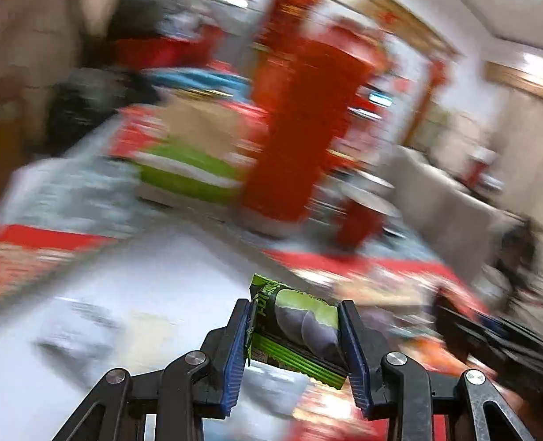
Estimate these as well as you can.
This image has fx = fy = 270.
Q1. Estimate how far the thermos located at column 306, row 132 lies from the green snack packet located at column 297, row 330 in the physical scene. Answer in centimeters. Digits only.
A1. 29.3

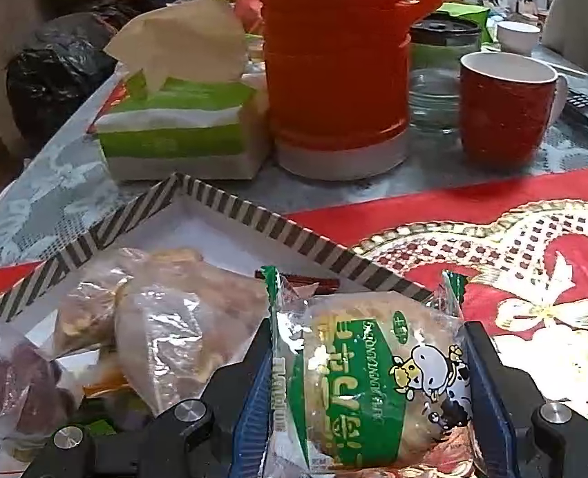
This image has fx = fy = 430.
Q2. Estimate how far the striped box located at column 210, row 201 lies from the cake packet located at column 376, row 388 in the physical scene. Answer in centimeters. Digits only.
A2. 22.1

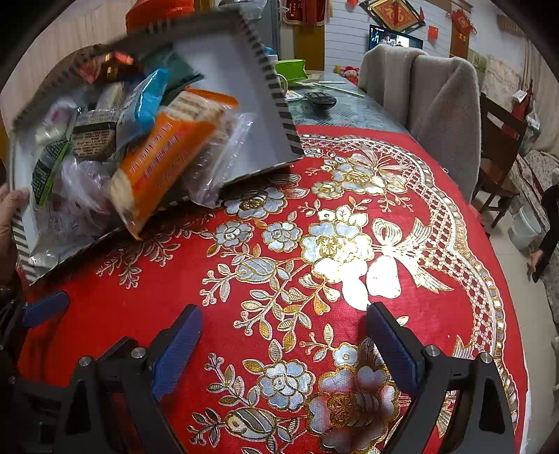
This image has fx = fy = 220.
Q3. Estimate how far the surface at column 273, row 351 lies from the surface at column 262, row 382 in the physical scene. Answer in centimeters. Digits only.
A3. 1.9

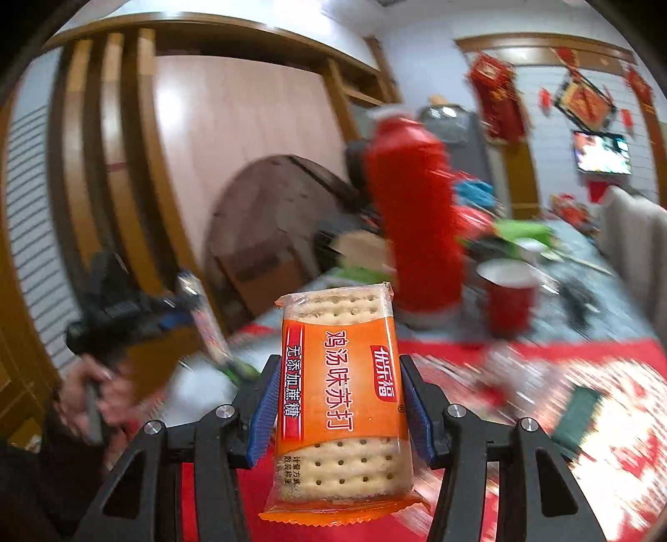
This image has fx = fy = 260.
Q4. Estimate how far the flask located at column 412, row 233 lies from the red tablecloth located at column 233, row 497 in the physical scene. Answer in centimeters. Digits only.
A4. 36.4

